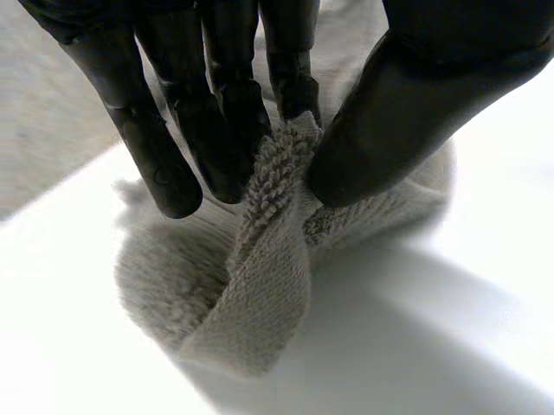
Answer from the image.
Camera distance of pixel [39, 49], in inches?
Close to 23.0 inches.
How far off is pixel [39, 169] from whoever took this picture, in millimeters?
Pixel [39, 169] sits about 628 millimeters away.
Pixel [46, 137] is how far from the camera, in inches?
Depth: 24.5 inches.
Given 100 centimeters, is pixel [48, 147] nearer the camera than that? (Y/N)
Y.
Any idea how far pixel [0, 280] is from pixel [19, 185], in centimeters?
I get 36.2 centimeters.
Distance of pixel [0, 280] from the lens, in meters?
0.338 meters or so.
